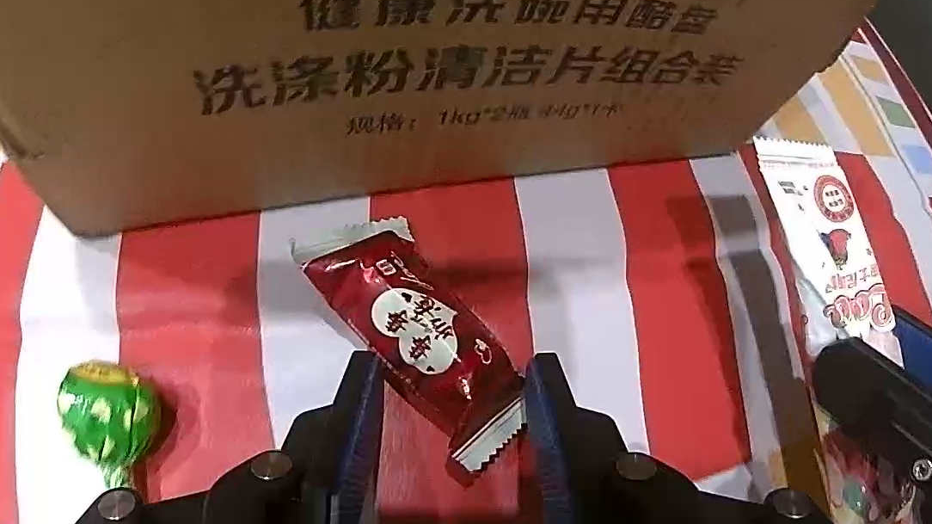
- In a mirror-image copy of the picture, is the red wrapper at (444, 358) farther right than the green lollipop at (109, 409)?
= no
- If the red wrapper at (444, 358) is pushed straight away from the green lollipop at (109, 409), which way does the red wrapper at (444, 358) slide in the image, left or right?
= right
